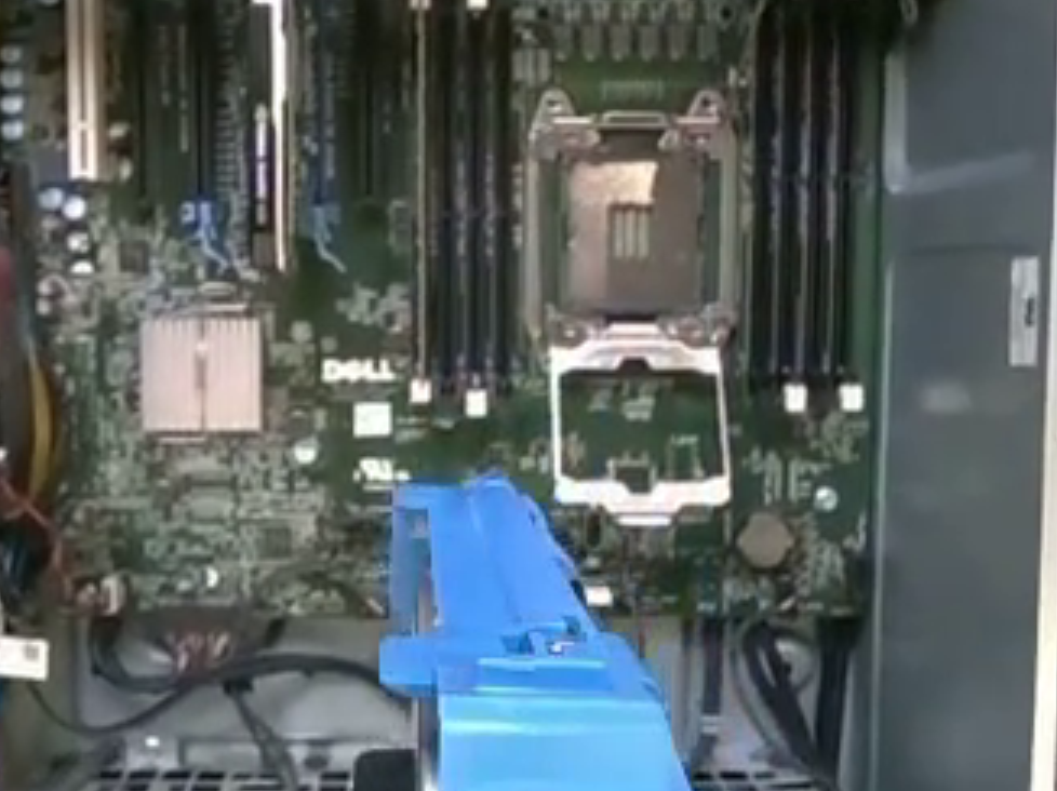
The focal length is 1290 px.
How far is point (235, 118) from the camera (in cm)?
47.1
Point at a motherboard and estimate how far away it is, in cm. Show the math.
Position in the image: (445, 157)
Opposite edges: (33, 214), (872, 192)
Size in the image = sqrt((872 - 33)^2 + (214 - 192)^2) = 839 px
Real size: about 30.7 cm
Depth = focal length * real size / size in the image = 1290 * 30.7 / 839 = 47.2 cm
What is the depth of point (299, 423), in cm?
48.1
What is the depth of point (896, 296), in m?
0.467
